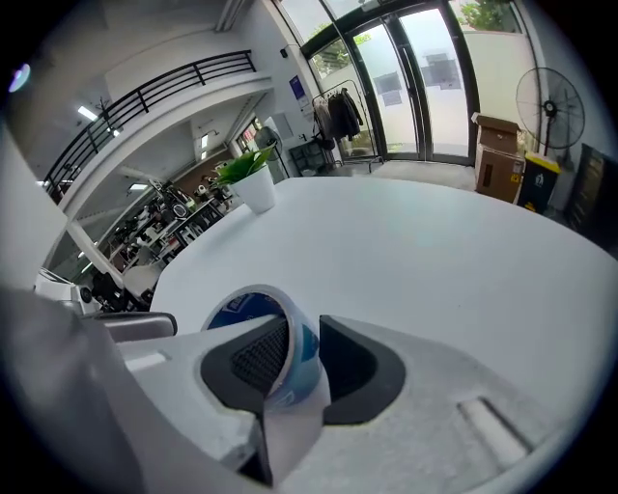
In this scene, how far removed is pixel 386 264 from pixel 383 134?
2.99m

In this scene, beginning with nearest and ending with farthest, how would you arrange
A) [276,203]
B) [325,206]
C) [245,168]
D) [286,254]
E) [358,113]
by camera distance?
1. [286,254]
2. [325,206]
3. [245,168]
4. [276,203]
5. [358,113]

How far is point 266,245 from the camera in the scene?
240 mm

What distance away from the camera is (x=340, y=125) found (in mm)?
1959

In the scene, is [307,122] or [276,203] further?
[307,122]

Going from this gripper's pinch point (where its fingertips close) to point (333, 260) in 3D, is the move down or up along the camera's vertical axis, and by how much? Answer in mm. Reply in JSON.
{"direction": "up", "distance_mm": 35}

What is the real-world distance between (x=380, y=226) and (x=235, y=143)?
6.81 metres

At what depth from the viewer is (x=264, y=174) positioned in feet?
1.06

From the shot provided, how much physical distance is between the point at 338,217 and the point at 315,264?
0.09 metres

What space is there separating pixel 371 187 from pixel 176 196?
186.1cm

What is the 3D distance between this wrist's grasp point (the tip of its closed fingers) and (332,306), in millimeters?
36

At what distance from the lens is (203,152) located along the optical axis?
14.548 feet

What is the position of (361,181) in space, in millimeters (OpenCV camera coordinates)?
(113, -129, 278)

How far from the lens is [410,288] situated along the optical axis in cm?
10.7

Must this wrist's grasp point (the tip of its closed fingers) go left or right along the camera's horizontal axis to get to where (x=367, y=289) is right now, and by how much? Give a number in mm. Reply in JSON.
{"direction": "right", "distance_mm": 62}

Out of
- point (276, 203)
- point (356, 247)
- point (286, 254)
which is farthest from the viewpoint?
point (276, 203)

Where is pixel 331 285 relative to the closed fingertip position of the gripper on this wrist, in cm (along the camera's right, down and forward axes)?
(3.2, -1.2, 3.5)

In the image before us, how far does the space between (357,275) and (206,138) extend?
588.5 cm

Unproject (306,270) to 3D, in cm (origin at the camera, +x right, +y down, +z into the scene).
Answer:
(0.0, 3.1, 16.8)

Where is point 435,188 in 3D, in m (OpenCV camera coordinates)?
(0.199, -0.087, 0.176)

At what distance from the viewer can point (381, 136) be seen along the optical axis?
6.765 feet

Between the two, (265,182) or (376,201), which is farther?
(265,182)

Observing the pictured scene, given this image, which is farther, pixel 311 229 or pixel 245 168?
pixel 245 168

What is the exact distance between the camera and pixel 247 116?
3621 millimetres

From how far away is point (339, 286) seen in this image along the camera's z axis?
0.451ft

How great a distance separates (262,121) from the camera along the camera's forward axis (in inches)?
134.96

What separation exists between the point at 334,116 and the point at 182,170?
18.972ft
